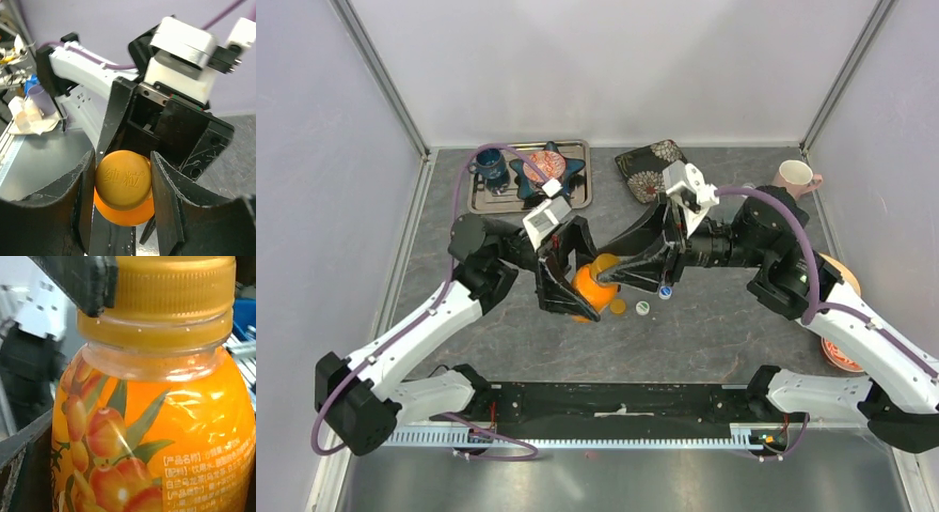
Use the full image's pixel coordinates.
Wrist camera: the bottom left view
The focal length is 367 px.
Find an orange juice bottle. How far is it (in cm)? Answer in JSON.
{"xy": [153, 450], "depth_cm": 8.3}
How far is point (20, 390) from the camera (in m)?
0.549
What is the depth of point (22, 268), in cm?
77.9
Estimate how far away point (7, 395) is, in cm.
57.7
